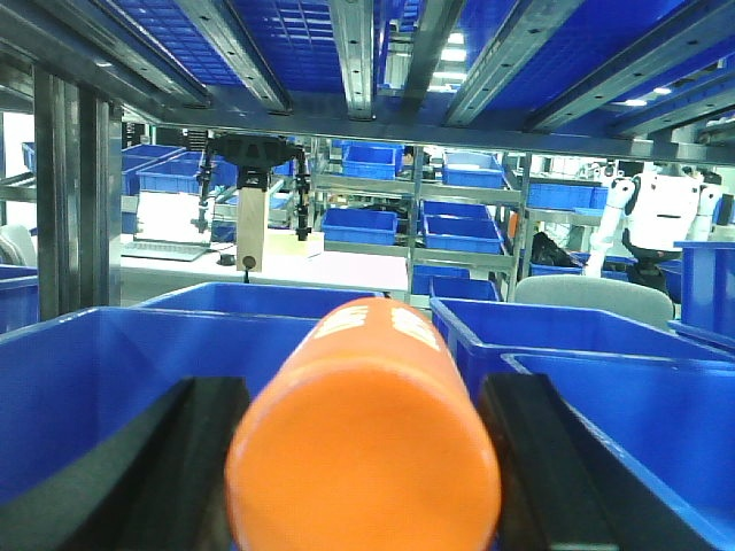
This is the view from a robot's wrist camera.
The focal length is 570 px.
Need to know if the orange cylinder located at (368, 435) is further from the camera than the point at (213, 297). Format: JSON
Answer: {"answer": false}
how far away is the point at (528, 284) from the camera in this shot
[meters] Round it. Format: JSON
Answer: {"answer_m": 1.61}
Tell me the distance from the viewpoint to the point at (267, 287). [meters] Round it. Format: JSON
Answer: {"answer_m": 1.06}
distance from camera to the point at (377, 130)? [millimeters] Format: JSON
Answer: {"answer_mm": 973}
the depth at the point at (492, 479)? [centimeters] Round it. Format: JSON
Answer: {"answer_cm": 9}
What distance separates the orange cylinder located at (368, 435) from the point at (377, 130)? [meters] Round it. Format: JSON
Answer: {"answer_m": 0.91}
